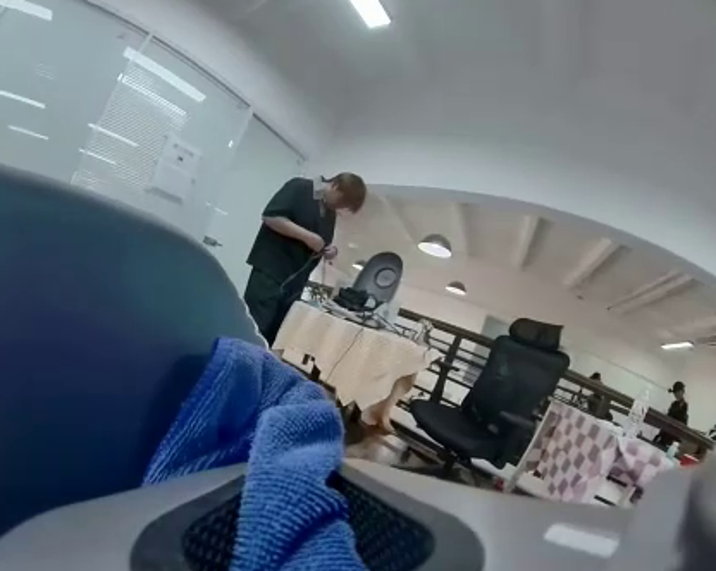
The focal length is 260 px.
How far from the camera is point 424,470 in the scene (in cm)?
128.9

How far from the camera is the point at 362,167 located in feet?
9.503

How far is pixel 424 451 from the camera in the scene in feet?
5.894

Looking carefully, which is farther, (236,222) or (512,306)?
(512,306)

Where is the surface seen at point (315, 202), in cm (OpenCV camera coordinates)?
(-26.0, -55.0, 168.9)

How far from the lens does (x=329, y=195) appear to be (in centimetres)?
171.5

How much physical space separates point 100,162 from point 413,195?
8.971 feet

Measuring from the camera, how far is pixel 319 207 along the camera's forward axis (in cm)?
171.1

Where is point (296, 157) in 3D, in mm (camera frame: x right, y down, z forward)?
(-659, -1526, 2940)

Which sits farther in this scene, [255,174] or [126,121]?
[255,174]

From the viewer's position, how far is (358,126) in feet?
10.007

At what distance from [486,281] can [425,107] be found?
217.80 inches

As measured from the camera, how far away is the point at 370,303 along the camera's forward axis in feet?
4.934

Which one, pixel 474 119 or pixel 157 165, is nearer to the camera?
pixel 157 165

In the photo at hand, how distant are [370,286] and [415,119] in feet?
6.811

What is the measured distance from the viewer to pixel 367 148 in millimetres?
2920

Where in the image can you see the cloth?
[279,475]

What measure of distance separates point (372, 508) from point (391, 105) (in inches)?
142.16
